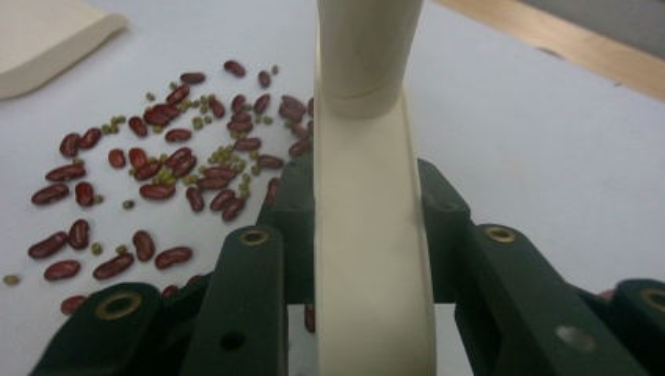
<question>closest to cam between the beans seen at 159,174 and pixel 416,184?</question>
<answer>pixel 416,184</answer>
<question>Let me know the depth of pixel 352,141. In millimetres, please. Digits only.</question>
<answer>93</answer>
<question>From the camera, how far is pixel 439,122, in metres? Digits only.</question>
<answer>0.227</answer>
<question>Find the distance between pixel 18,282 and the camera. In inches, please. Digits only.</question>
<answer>5.9</answer>
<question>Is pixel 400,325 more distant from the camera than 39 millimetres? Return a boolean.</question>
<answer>true</answer>
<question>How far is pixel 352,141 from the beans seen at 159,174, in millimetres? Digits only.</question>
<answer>132</answer>
